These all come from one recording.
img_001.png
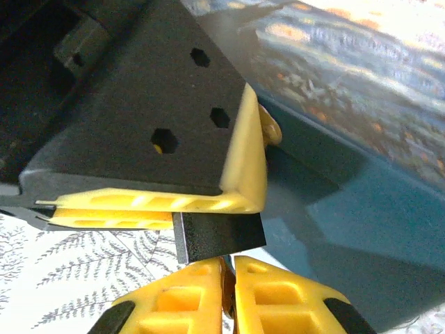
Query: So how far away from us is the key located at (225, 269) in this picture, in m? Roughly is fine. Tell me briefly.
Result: I'd estimate 0.08 meters.
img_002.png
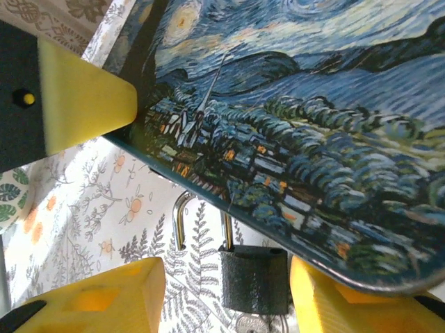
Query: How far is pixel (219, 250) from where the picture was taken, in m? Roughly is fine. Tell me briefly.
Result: About 0.13 meters.
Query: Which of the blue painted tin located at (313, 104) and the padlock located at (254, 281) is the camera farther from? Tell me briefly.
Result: The padlock is the farther one.
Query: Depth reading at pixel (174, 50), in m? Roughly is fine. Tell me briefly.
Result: It's roughly 0.11 meters from the lens.
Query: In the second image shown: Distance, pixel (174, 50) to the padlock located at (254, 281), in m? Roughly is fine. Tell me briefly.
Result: Close to 0.10 meters.
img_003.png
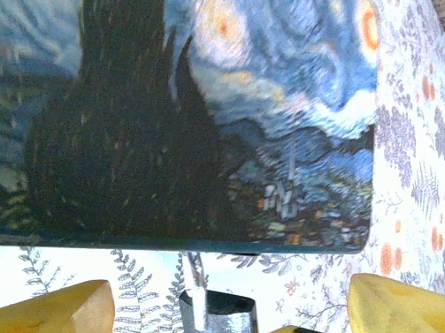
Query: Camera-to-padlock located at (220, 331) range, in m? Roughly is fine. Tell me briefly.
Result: It's about 0.13 meters away.
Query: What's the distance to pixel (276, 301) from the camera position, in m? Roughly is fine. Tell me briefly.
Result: The camera is 0.23 meters from pixel (276, 301).
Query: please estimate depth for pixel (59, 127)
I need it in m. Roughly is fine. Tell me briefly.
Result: About 0.06 meters from the camera.
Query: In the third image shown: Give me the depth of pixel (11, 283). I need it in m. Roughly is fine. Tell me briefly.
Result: 0.12 meters.
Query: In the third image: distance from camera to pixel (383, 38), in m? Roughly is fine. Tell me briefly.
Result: Pixel (383, 38) sits about 0.41 meters away.
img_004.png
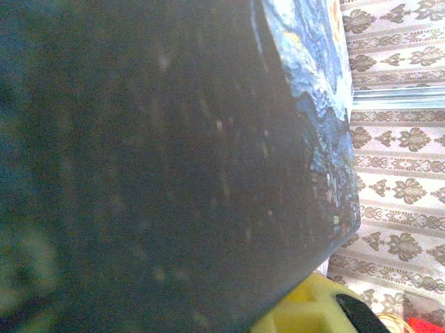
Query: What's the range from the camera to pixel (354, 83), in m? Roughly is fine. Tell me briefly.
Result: About 0.76 meters from the camera.
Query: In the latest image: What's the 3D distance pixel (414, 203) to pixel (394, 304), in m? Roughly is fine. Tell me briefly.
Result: approx 0.24 meters
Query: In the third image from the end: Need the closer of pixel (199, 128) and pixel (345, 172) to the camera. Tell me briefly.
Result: Pretty sure it's pixel (345, 172).
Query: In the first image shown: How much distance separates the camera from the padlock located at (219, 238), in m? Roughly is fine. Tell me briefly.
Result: 0.08 meters, roughly.
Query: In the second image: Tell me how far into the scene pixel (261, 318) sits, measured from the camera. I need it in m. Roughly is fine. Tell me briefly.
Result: It's 0.13 meters away.
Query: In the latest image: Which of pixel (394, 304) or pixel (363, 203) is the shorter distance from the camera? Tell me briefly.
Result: Pixel (394, 304).
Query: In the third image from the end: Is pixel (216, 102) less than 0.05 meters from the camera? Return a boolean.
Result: false
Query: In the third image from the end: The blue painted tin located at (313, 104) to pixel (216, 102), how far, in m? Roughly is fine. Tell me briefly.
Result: roughly 0.03 meters
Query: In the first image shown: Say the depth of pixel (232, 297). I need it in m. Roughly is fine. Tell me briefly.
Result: 0.08 meters.
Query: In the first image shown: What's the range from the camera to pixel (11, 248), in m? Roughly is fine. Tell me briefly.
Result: Approximately 0.14 meters.
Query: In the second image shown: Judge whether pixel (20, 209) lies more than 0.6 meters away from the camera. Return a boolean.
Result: false
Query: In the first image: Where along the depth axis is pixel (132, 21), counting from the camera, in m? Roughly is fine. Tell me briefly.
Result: I'd say 0.06 meters.
